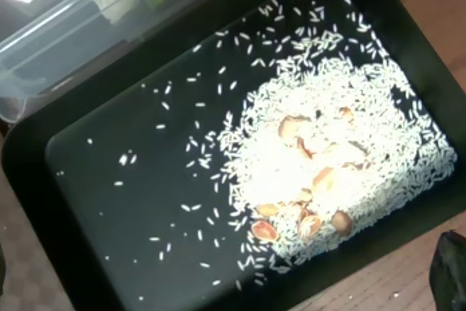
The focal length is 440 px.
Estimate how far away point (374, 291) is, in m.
0.284
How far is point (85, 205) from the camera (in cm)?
31.5
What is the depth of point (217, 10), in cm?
30.6
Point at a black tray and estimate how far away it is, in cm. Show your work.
Location: (95, 219)
Opposite edges: (56, 270), (430, 47)
Apparent span = √((430 − 56)² + (270 − 47)²) = 435 px
Actual span ≈ 28.2 cm
Distance = focal length × actual span / apparent span = 440 × 28.2 / 435 = 28.5 cm
